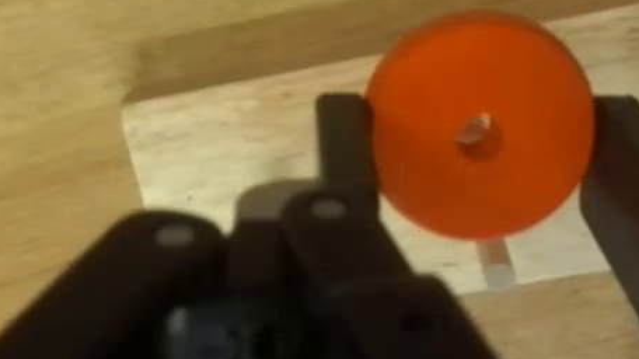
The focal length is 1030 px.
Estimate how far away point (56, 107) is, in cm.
22.0
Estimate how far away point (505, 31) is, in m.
0.16
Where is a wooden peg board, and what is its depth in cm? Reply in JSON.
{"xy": [220, 139], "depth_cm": 20.9}
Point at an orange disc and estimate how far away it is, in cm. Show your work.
Location: (475, 90)
Opposite edges: (468, 12), (497, 237)
Size in pixels = √((497 - 468)² + (237 - 12)²) = 227 px
Physical size ≈ 3.7 cm
Distance from the camera = focal length · physical size / size in pixels = 1030 · 3.7 / 227 = 16.8 cm
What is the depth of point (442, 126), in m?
0.16
